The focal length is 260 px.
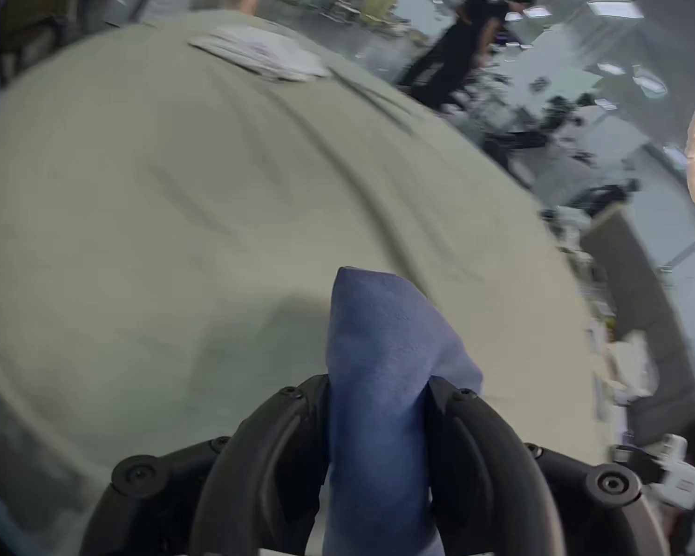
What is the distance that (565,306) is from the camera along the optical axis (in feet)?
1.865

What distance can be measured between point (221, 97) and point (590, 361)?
105.6 centimetres

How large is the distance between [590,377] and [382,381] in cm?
77.8

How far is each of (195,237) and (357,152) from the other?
295 millimetres

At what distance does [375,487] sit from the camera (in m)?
0.077

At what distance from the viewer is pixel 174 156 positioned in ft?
0.779

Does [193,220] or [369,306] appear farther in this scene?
[193,220]

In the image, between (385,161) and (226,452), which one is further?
(385,161)

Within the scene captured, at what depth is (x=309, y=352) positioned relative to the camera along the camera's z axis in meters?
0.218

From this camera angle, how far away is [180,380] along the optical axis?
0.526 feet

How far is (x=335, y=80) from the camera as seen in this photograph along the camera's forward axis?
54.0 centimetres

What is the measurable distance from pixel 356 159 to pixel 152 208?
0.299 m

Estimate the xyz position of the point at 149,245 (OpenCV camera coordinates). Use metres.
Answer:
(-0.174, -0.026, 0.190)

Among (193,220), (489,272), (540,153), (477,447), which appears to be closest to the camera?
(477,447)

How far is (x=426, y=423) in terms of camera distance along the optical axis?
0.094m

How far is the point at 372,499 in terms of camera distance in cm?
7.4

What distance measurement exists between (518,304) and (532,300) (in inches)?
3.11

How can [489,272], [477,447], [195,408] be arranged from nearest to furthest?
[477,447], [195,408], [489,272]

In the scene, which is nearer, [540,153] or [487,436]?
[487,436]

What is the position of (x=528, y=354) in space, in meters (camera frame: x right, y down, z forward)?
(0.303, 0.135, 0.367)

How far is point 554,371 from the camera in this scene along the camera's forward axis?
0.388m

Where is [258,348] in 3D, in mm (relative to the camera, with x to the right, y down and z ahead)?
(-72, 56, 200)

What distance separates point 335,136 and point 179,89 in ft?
0.894
